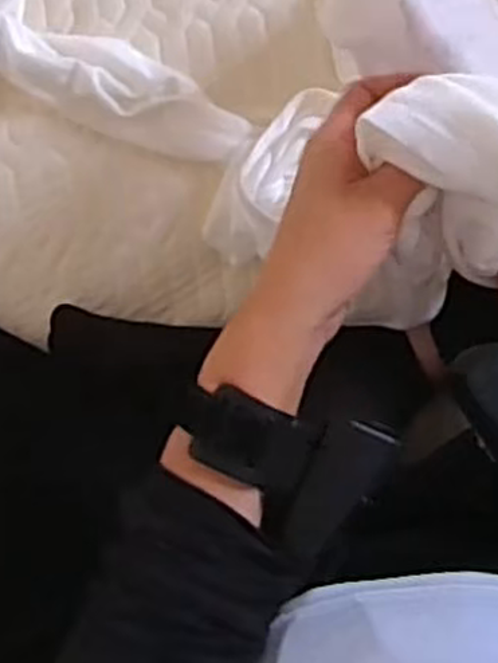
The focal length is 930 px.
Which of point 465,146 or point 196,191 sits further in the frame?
point 196,191

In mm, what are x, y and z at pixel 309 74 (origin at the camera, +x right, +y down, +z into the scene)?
(39, -164, 592)

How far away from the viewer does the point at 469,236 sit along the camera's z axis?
43.2 cm

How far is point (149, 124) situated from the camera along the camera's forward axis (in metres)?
0.586

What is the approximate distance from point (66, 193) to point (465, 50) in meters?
0.286

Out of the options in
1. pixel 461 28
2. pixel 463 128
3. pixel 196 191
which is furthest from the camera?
pixel 196 191

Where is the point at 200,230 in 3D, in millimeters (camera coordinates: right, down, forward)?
(-30, -65, 594)

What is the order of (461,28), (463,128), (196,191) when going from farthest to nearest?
1. (196,191)
2. (461,28)
3. (463,128)

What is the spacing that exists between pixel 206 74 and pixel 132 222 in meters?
0.105

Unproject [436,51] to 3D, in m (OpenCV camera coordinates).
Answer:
(0.084, -0.125, 0.411)

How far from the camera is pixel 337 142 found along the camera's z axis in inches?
16.60

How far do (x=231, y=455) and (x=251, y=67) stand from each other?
29.3 centimetres

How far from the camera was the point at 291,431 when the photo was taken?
41.7 centimetres

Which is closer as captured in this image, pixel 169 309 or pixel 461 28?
pixel 461 28

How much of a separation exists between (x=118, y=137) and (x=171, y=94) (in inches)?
1.73

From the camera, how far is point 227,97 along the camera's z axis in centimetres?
59.6

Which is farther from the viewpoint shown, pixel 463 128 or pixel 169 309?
pixel 169 309

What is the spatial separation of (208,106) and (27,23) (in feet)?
0.418

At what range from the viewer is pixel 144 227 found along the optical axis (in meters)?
0.599

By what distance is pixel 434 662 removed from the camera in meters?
0.398

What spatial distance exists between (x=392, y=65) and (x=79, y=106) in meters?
0.210

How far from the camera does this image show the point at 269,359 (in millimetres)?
411

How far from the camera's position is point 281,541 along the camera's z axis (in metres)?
0.419
